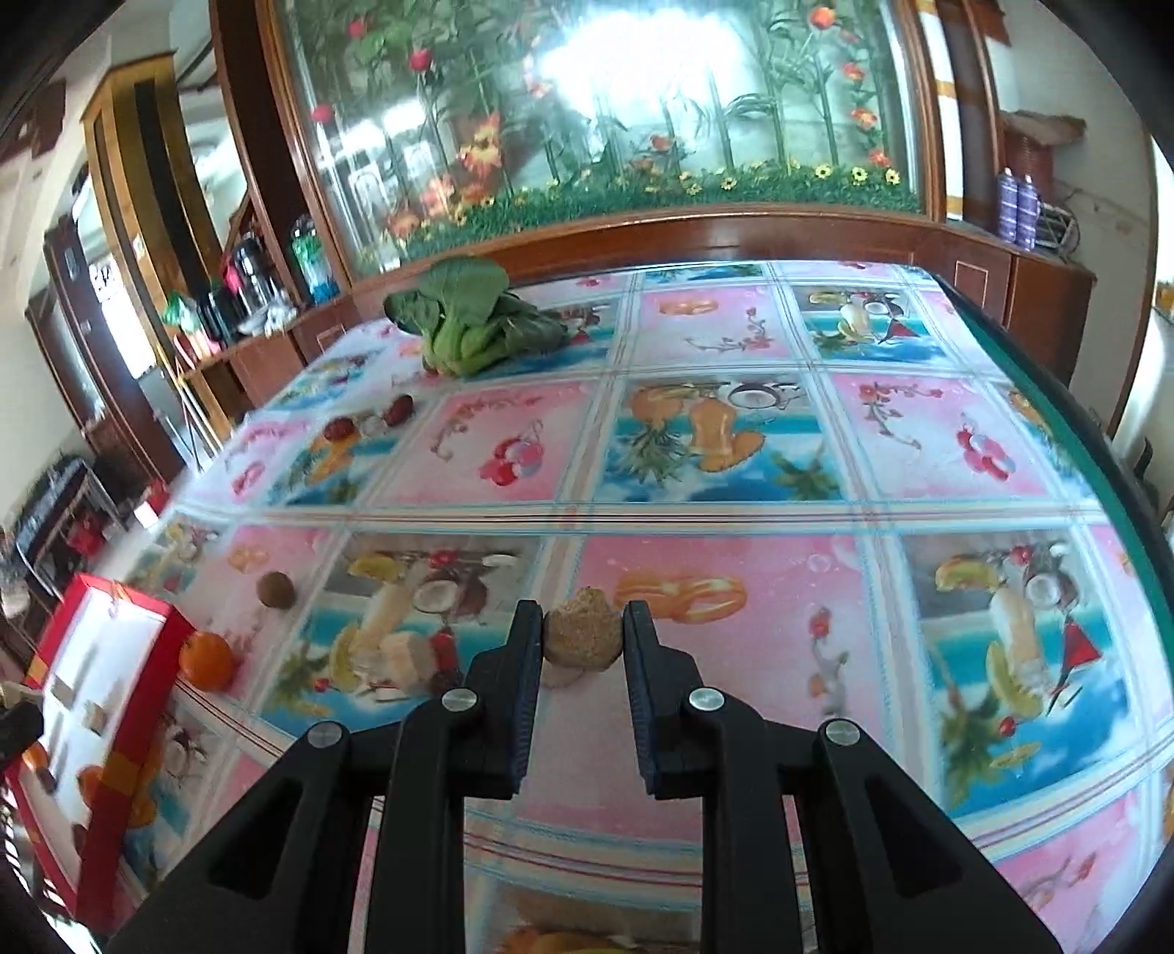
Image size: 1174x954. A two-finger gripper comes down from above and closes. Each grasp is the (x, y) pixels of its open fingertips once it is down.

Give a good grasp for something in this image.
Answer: [[257, 604], [306, 589]]

